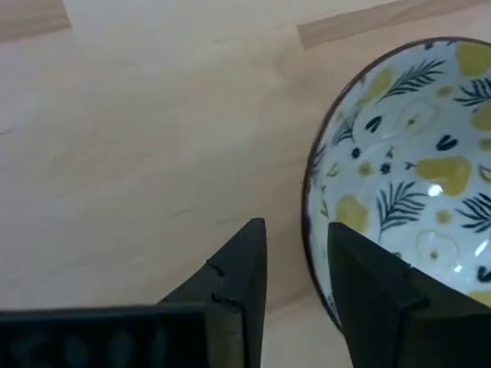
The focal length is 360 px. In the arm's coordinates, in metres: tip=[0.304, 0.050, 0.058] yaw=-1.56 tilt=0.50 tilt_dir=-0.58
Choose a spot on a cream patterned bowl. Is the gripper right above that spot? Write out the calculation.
Cream patterned bowl: at (453, 164)
Going straight down, the gripper lands at: (256, 223)
Gap right in the image ≈ 0.088 m
Gap up in the image ≈ 0.026 m
Image right, in the arm's axes = (cos(yaw), sin(yaw)) = (cos(-1.56), sin(-1.56)) = (0.011, -1.000)
Image up, in the arm's axes = (-sin(yaw), cos(yaw)) = (1.000, 0.011)
Move = gap right · image right + gap up · image up = 0.088 · (0.011, -1.000) + 0.026 · (1.000, 0.011) = (0.027, -0.088) m
Target = tip + move = (0.304, 0.050) + (0.027, -0.088) = (0.331, -0.038) m
Length of the move = √(0.027² + (-0.088)²) = 0.092 m
Lined up (within 0.02 m)? 0.092 ≥ 0.02, so no
